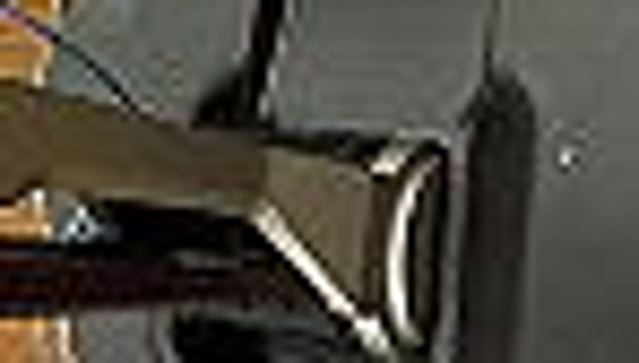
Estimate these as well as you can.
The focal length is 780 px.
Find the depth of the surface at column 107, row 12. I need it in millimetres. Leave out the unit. 669
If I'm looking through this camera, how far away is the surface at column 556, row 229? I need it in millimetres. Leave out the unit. 442
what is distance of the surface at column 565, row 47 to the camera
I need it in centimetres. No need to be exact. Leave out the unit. 46
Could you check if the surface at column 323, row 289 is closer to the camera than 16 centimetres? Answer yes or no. No
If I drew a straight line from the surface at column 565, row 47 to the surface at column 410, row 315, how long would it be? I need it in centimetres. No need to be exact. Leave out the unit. 18
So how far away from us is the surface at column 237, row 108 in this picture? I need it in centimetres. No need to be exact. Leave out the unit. 58
